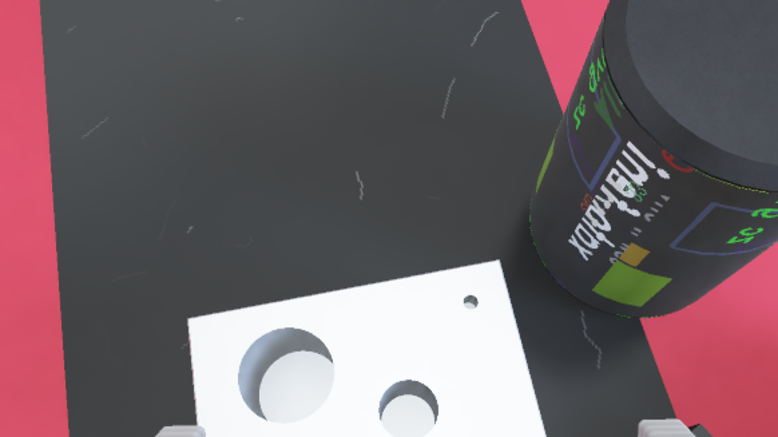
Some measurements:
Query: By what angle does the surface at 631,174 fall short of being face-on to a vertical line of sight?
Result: Around 90 degrees.
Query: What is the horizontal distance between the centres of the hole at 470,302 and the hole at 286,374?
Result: Around 5.2 centimetres.
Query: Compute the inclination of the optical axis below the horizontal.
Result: Around 66 degrees.
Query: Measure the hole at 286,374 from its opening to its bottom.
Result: Around 2.8 centimetres.
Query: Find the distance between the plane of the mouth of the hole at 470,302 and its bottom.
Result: Around 0.7 centimetres.
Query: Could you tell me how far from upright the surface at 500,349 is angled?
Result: Around 90 degrees.
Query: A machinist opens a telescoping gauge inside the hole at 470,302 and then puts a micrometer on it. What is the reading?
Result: Around 0.4 centimetres.
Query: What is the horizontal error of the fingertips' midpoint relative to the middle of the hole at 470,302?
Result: Around 4.3 centimetres.
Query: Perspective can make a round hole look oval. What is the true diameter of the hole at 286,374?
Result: Around 2.5 centimetres.
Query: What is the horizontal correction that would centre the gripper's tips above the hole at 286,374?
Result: Around 4.0 centimetres.
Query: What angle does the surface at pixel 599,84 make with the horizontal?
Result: Around 90 degrees.
